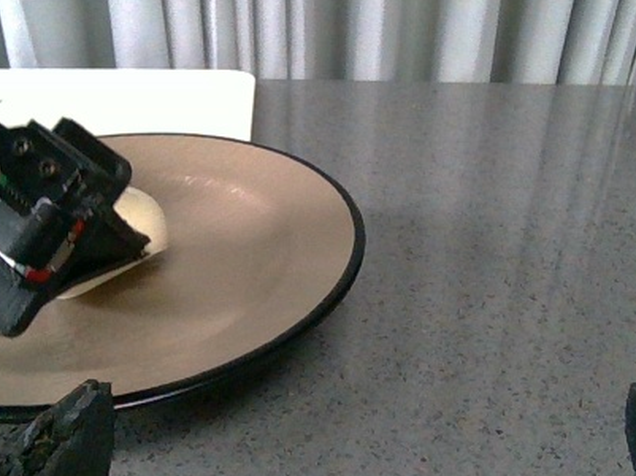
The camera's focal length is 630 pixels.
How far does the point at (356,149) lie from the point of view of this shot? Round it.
The point at (356,149) sits about 50 centimeters away.
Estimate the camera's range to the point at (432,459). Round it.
It's roughly 22 centimeters from the lens.
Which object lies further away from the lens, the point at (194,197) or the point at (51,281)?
My answer is the point at (194,197).
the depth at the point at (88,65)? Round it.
Depth: 70 centimeters.
